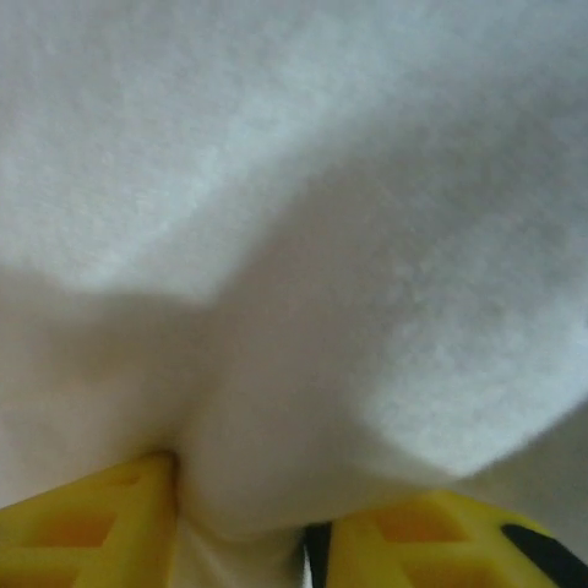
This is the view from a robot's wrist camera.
Operator: Shift the hand to face the cloth near (303, 245): how much over and up or down? [millimetres]
Robot: 9 mm right; 46 mm up
